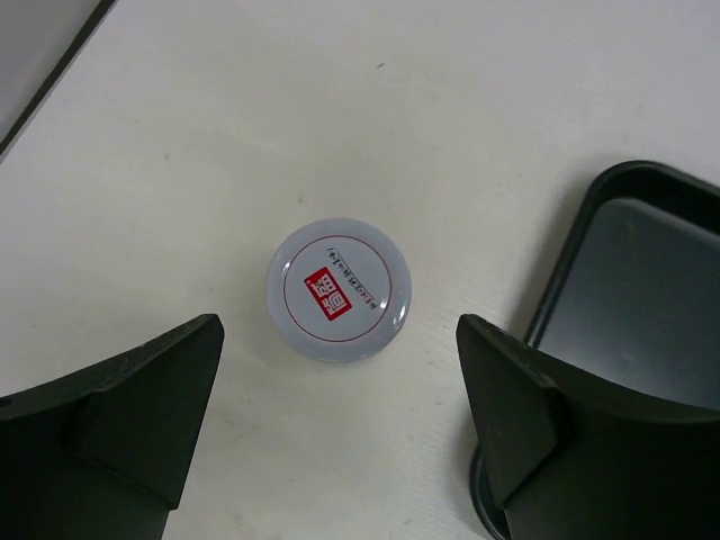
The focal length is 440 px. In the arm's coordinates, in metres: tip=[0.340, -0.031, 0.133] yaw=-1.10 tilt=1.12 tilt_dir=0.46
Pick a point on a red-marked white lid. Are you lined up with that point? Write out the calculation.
Red-marked white lid: pixel (339, 291)
Going straight down, the gripper lands at: (339, 333)
Gap right in the picture: about 0.000 m
Gap up in the picture: about 0.017 m
Picture right, in the arm's axes = (cos(yaw), sin(yaw)) = (cos(-1.10), sin(-1.10)) = (0.454, -0.891)
Picture up, in the arm's axes = (-sin(yaw), cos(yaw)) = (0.891, 0.454)
Move = gap right * picture right + gap up * picture up = 0.000 * (0.454, -0.891) + 0.017 * (0.891, 0.454) = (0.015, 0.008) m
Goal = tip + move = (0.340, -0.031) + (0.015, 0.008) = (0.355, -0.023) m
Distance to move = sqrt(0.015^2 + 0.008^2) = 0.017 m
Lined up (within 0.02 m)? 0.017 < 0.02, so yes
